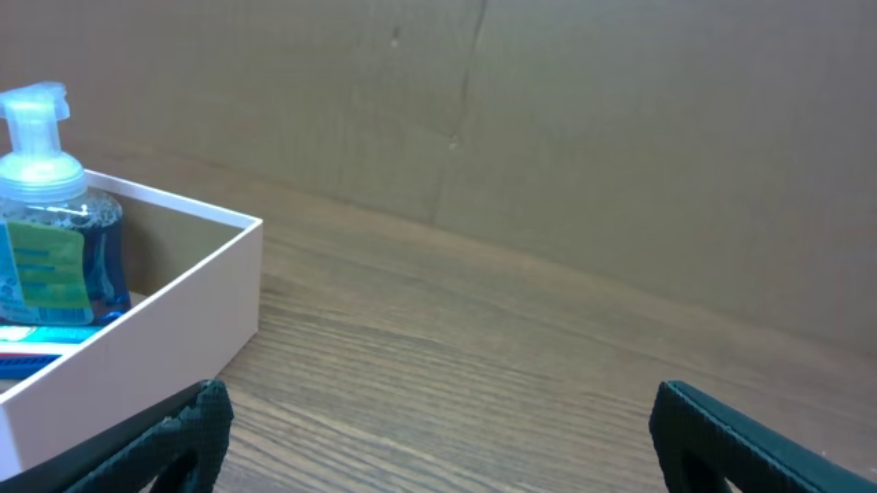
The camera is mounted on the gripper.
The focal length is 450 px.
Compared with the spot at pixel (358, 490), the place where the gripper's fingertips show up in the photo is higher.
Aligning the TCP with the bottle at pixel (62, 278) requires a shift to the left.
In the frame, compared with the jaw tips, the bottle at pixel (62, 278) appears higher.
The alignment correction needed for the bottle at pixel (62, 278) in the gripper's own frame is 9.8 in left and 2.8 in down.
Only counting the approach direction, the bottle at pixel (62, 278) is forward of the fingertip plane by 7.2 in.
